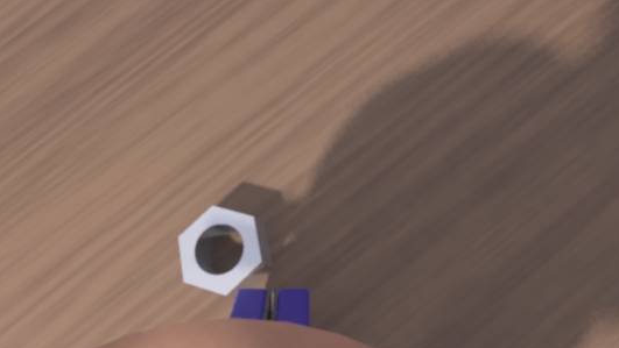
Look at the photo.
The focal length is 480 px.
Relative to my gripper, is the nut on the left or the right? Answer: left
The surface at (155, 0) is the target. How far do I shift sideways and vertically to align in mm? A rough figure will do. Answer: left: 55, up: 94
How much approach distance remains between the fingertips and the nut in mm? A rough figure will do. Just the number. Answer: 20
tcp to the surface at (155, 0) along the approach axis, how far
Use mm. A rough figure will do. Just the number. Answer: 96
